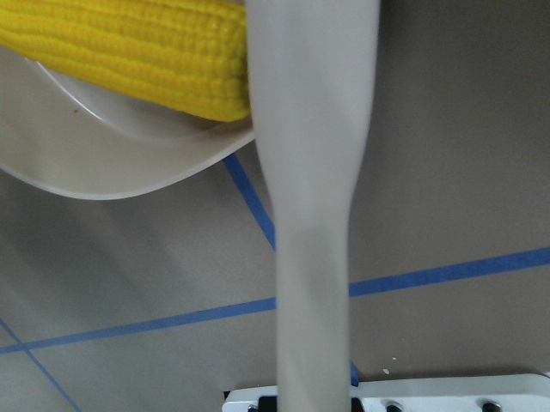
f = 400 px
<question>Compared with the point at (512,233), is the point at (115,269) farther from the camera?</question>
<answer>Yes.</answer>
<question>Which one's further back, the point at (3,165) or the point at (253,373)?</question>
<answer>The point at (253,373).</answer>
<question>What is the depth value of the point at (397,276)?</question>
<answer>Around 9.1 inches.</answer>
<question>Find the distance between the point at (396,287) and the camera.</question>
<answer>Around 9.3 inches.</answer>
